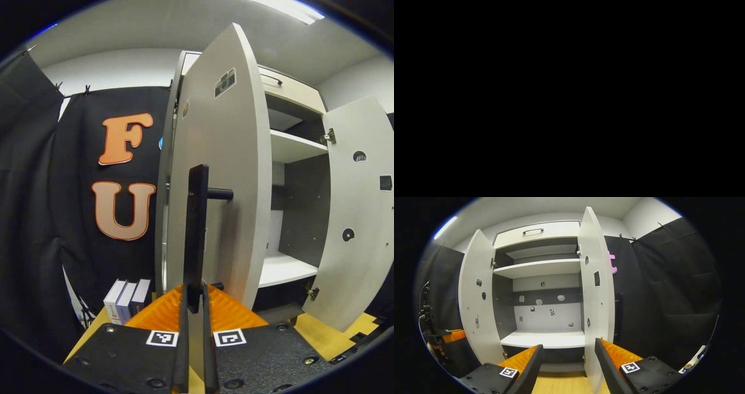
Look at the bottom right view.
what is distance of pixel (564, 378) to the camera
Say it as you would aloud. forty-nine centimetres
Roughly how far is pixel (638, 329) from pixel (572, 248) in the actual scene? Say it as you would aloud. one hundred nine centimetres
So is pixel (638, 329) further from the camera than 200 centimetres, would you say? nope
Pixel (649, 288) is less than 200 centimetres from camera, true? yep
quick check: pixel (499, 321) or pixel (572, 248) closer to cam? pixel (499, 321)
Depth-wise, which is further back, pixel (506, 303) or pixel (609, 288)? pixel (506, 303)
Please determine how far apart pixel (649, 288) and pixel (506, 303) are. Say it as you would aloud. one hundred thirty-two centimetres
